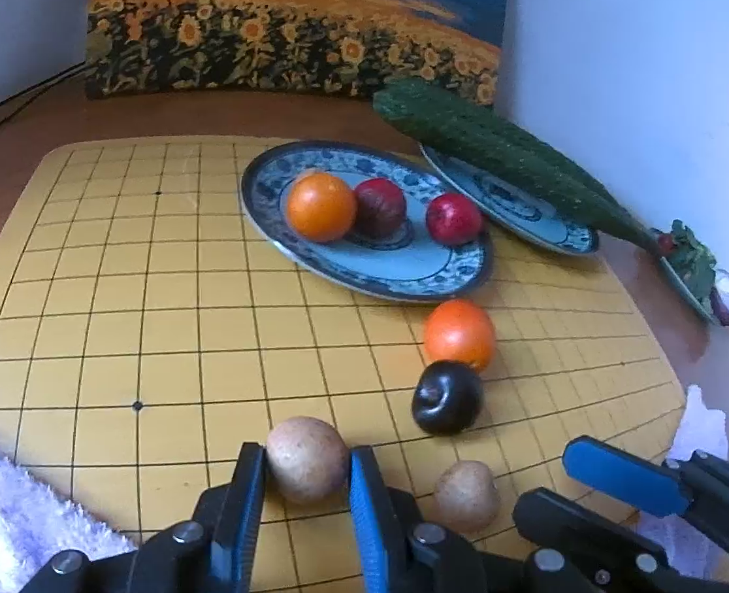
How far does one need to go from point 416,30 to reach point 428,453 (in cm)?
45.1

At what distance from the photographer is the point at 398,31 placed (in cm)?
38.5

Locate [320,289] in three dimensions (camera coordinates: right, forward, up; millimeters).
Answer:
(-20, 181, 3)

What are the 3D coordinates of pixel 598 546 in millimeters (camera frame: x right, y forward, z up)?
(72, 84, -67)

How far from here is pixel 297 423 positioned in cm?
11.0

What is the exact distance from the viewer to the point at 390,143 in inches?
13.22

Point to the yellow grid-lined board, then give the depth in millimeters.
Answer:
(123, 299), 144 millimeters

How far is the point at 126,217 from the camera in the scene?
0.583ft

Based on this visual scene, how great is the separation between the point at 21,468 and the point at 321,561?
0.10 metres

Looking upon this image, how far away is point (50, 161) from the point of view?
197 mm

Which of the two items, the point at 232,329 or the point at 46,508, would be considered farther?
the point at 232,329

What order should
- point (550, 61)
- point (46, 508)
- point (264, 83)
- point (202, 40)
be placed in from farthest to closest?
point (550, 61)
point (264, 83)
point (202, 40)
point (46, 508)

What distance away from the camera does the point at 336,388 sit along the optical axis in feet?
0.49

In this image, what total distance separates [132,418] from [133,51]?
0.35 m

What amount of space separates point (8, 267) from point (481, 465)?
0.22 meters

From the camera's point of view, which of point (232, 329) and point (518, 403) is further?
point (518, 403)

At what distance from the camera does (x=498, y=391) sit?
0.568ft

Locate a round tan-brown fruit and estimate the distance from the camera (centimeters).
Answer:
(307, 459), 10.1 centimeters

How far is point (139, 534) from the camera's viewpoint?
0.09m
